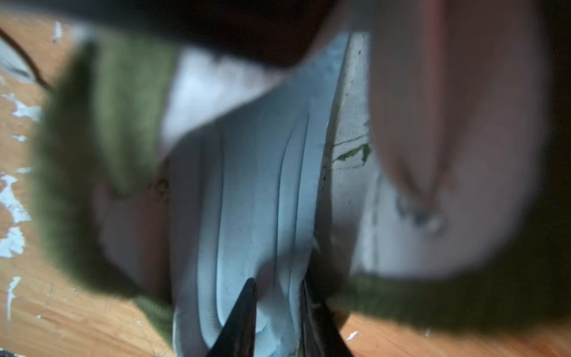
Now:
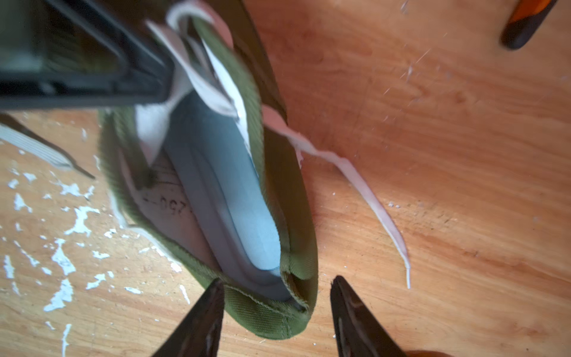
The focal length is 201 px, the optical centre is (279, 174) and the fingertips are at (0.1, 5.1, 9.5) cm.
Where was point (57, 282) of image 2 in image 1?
[4, 228]
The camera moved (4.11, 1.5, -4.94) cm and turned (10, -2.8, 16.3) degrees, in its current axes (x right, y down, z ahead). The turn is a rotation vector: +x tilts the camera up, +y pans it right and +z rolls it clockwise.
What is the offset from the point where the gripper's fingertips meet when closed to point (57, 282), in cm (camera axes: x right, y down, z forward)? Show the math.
Match in image 1: (4, 228)
Lens distortion: small, but non-square pixels can throw off triangulation
Estimated depth ≈ 17.9 cm
Right of the camera ≈ -19.8 cm
Down from the camera ≈ 9.1 cm
From the fingertips = (right, down, depth) - fingertips = (-19.8, 9.1, 17.9) - (0.1, 5.1, 9.5) = (-19.9, 4.0, 8.4) cm
Between the fingers? no
